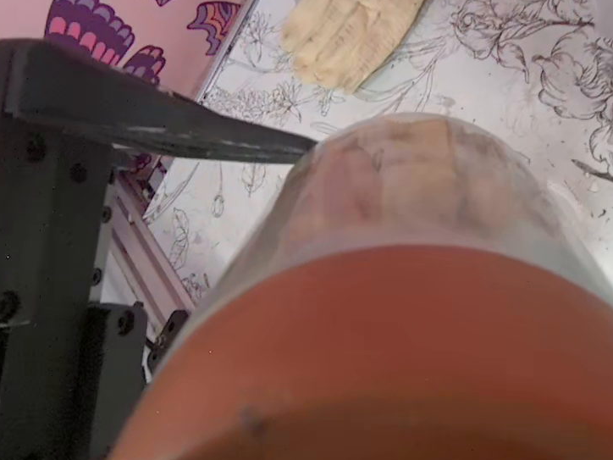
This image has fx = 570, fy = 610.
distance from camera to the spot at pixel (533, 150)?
15.5 inches
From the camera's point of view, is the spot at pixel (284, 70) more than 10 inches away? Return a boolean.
True
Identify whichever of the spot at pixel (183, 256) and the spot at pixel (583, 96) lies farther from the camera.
The spot at pixel (183, 256)
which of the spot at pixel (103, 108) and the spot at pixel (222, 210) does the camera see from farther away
The spot at pixel (222, 210)
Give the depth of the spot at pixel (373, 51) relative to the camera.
19.4 inches
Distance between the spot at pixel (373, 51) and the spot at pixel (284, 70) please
4.8 inches
